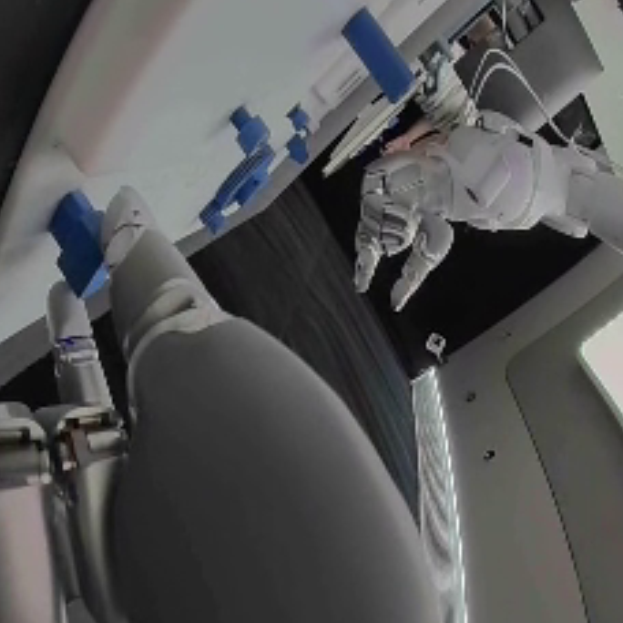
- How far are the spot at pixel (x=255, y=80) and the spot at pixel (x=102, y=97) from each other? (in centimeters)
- 7.7 cm
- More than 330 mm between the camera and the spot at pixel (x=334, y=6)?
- no
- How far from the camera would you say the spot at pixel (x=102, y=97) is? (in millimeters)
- 76 mm
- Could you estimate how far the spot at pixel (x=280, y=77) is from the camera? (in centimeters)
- 16.4 cm
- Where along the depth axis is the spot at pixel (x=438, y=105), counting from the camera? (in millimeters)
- 1702 mm
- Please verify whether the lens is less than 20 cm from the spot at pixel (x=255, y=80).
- yes
